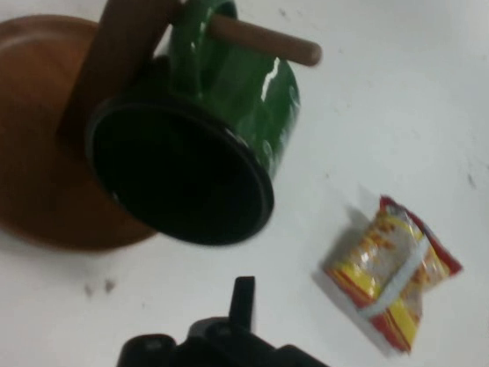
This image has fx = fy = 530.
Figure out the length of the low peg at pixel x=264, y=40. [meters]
Maybe 0.047 meters.

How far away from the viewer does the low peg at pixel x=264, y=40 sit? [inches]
It's roughly 8.2 inches from the lens.

